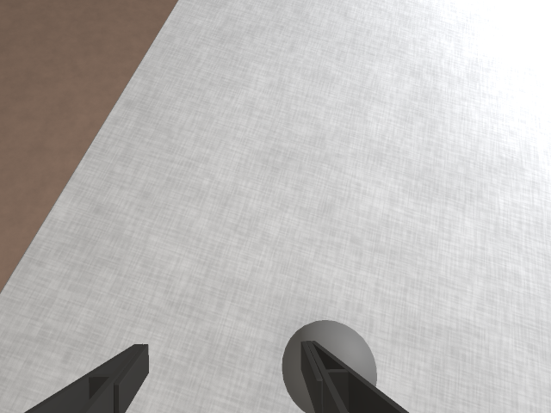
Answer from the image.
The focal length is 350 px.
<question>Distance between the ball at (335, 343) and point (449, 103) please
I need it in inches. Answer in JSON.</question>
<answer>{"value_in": 13.1}</answer>
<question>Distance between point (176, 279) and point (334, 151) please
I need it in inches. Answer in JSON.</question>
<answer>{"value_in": 8.1}</answer>
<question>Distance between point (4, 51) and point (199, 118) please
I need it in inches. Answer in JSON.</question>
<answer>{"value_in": 60.7}</answer>
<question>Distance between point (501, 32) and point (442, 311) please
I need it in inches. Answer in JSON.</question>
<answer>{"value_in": 16.1}</answer>
